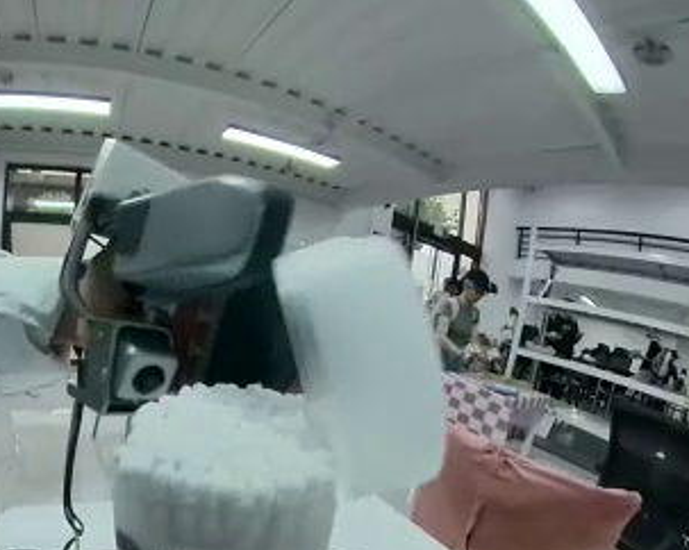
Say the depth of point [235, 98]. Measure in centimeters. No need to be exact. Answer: 295 cm.
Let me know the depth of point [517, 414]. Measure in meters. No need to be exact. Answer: 2.20 m.
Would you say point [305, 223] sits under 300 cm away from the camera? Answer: No.
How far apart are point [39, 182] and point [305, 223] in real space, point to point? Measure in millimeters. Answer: 3984 mm.
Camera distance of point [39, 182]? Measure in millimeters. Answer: 3562 mm.
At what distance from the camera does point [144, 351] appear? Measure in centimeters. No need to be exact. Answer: 15 cm.
